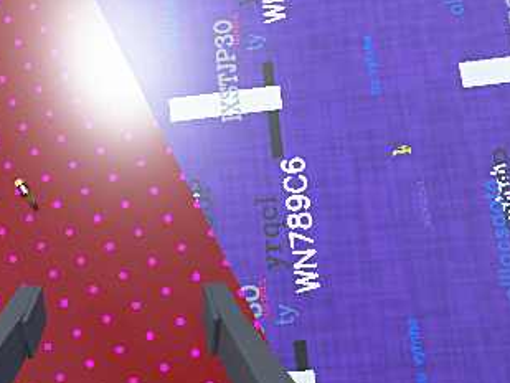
What's the distance from my viewpoint to the bolt at pixel (24, 189)?
Answer: 24.5 cm
Can you tell me whether pixel (190, 245) or pixel (436, 115) is closer to the camera?
Answer: Pixel (190, 245)
What's the depth to pixel (317, 136)?
Answer: 28.8 cm
